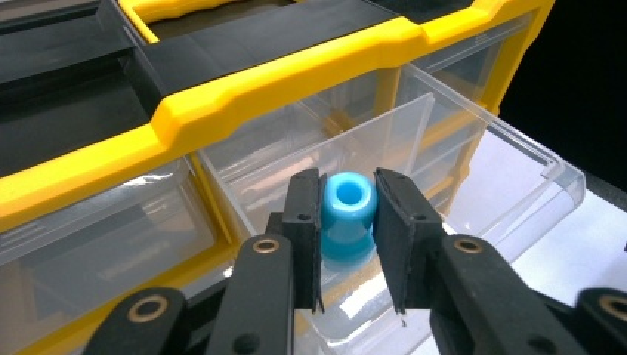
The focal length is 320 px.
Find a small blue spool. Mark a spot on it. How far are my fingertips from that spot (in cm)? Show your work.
Where the fingertips would meet: pixel (341, 198), depth ≈ 11.4 cm
Small blue spool: pixel (349, 203), depth ≈ 10.5 cm
Forward = object depth - fingertip depth = 10.5 - 11.4 = -0.9 cm
Right of the fingertips ≈ 0.2 cm
Down from the fingertips ≈ 0.1 cm
Distance = √(forward² + right² + down²) = √((-0.9)² + 0.2² + 0.1²) = 0.9 cm
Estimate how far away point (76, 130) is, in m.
0.125
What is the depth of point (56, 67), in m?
0.140
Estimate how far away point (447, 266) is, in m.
0.066
